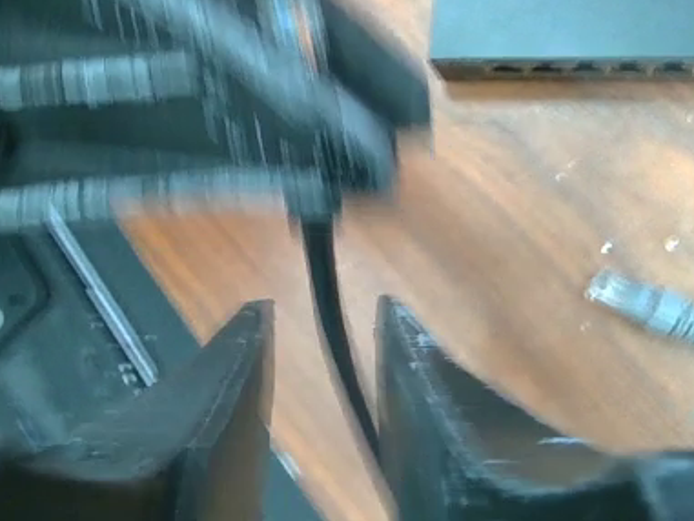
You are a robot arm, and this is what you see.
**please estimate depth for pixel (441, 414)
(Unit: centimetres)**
Somewhere near 9.0 centimetres.

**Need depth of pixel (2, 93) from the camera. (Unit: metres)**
Depth: 0.116 metres.

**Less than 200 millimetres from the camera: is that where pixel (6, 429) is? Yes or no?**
no

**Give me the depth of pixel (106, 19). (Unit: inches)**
I'd estimate 4.2 inches.

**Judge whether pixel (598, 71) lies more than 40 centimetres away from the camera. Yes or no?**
no

